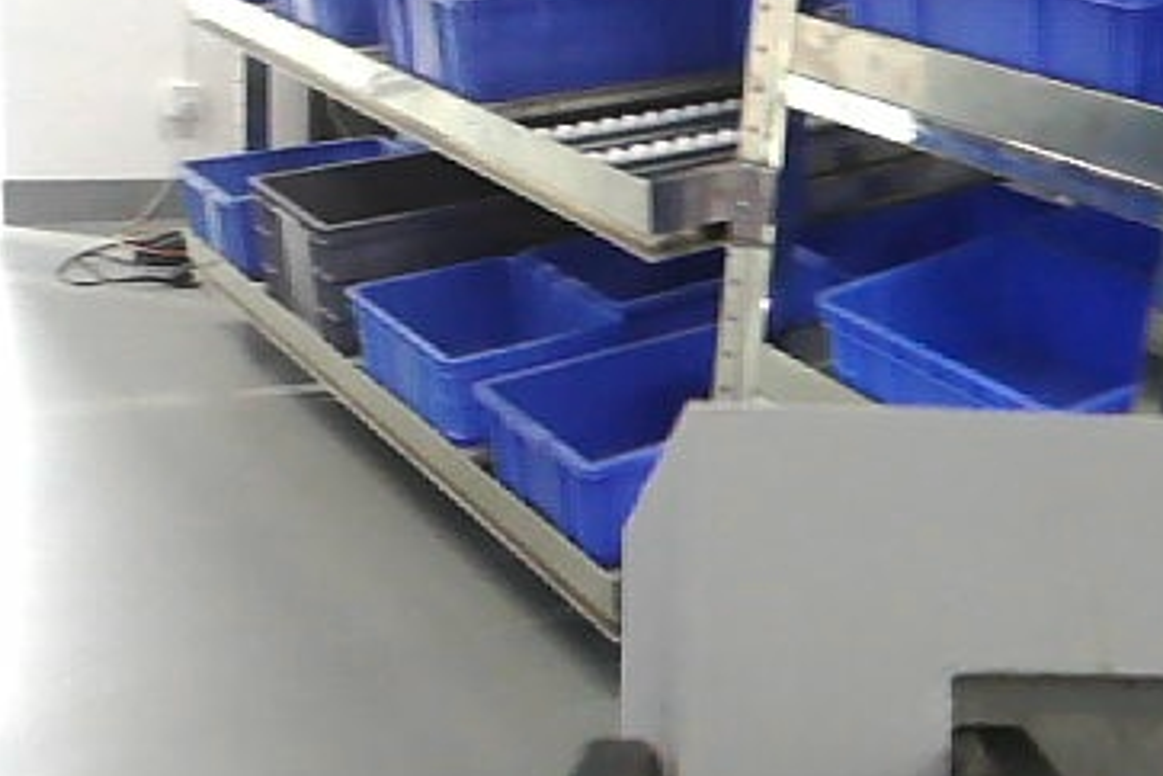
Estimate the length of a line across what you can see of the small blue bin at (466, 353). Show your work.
Actual size: about 44.1 cm
Opposite edges: (372, 372), (620, 322)
Size in pixels = sqrt((620 - 372)^2 + (372 - 322)^2) = 253 px
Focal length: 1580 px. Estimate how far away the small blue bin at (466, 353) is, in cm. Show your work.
Distance = focal length * actual size / size in pixels = 1580 * 44.1 / 253 = 275.4 cm
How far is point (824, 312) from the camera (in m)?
1.840
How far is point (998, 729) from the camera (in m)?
0.117
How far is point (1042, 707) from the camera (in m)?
0.118
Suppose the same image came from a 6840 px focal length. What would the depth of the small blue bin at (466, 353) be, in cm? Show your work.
Distance = focal length * actual size / size in pixels = 6840 * 44.1 / 253 = 1192.3 cm
